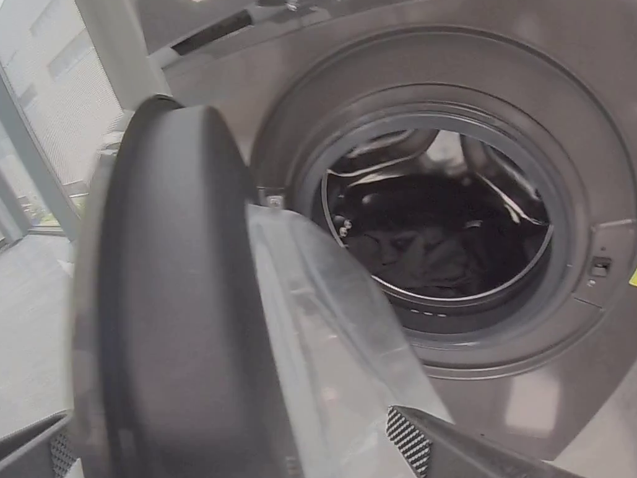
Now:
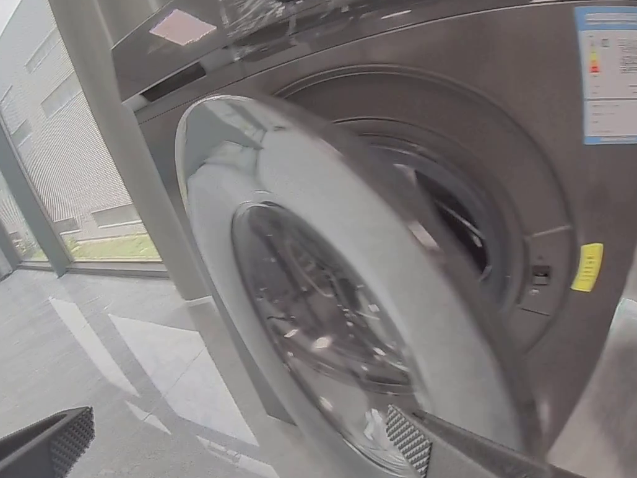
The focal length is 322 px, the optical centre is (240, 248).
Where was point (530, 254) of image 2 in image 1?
[593, 244]
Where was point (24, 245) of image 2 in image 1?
[33, 210]
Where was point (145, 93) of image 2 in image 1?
[176, 45]
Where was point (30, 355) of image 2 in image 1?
[44, 322]
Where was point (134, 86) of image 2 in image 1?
[164, 38]
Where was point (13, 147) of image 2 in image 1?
[20, 111]
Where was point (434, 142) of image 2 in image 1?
[513, 118]
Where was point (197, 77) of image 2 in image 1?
[241, 26]
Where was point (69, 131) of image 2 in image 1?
[79, 93]
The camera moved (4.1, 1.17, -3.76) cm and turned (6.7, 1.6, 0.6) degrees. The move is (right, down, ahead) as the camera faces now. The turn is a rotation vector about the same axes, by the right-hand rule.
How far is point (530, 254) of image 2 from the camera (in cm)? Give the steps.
Match in image 1: (593, 244)
Lens distortion: too large to triangulate
Depth by eye ≈ 25.1 cm
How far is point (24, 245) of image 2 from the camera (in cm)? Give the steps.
Match in image 1: (33, 210)
Lens distortion: too large to triangulate
Depth by eye ≈ 291.7 cm
